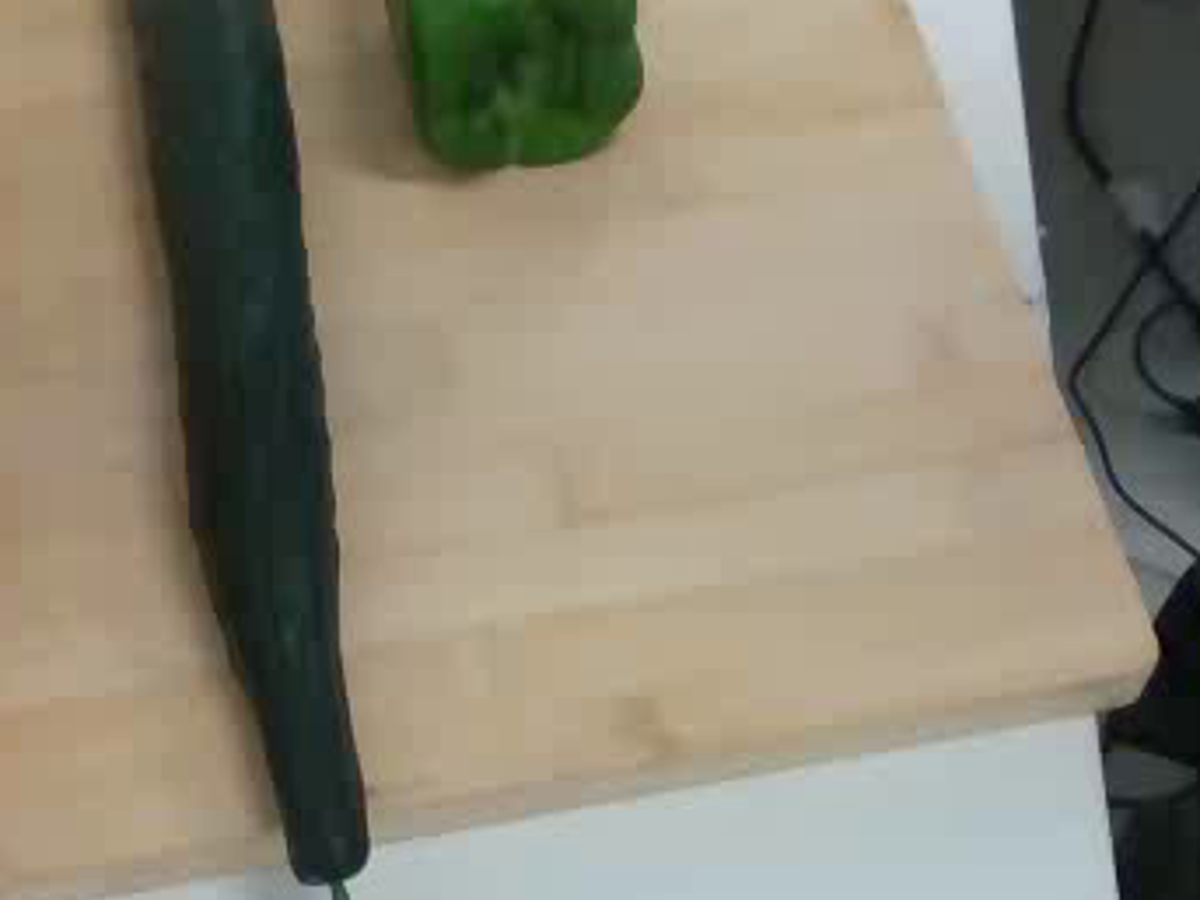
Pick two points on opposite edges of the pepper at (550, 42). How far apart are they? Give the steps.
True size ≈ 6.6 cm
Edge pixels: (397, 42), (638, 42)
Apparent size = 638 - 397 = 241 px
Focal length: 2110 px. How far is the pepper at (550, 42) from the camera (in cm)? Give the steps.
Distance from the camera = focal length × true size / apparent size = 2110 × 6.6 / 241 = 57.8 cm
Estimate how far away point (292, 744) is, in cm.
48.8
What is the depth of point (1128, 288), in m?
1.375
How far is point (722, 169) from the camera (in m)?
0.612
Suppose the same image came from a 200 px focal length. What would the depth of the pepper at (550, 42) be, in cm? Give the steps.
Distance from the camera = focal length × true size / apparent size = 200 × 6.6 / 241 = 5.5 cm
